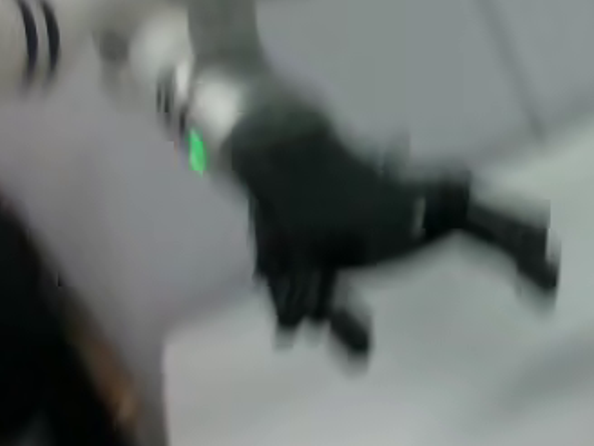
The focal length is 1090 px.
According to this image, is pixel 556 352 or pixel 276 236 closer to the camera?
pixel 276 236

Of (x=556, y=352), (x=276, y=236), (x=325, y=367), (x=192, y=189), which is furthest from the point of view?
(x=192, y=189)

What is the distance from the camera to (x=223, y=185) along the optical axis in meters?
0.872

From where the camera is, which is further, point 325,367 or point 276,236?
point 325,367

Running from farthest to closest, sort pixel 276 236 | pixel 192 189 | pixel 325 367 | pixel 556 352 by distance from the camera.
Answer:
pixel 192 189 → pixel 325 367 → pixel 556 352 → pixel 276 236

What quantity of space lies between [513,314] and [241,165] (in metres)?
0.259

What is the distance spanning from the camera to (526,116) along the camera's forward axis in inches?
35.46

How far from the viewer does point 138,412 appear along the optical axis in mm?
914

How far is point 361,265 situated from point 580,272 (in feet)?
0.810

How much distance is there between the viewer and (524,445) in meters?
0.542

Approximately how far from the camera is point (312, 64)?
33.82 inches

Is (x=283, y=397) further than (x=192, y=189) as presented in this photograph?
No

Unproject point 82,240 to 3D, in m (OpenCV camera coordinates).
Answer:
(-0.164, 0.013, 0.870)

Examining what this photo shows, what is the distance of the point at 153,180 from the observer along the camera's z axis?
2.839 feet

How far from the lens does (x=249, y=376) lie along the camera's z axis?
76.6 cm

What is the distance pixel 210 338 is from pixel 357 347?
352mm

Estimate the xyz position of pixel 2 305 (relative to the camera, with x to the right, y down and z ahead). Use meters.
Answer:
(-0.208, 0.058, 0.816)

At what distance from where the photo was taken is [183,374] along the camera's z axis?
820 millimetres

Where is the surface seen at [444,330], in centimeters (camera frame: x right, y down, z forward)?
(9.4, 6.9, 69.4)

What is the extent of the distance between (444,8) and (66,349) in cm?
39.0

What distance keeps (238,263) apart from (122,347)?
112 millimetres

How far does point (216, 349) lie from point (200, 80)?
36.1 cm

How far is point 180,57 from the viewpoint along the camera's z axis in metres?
0.521
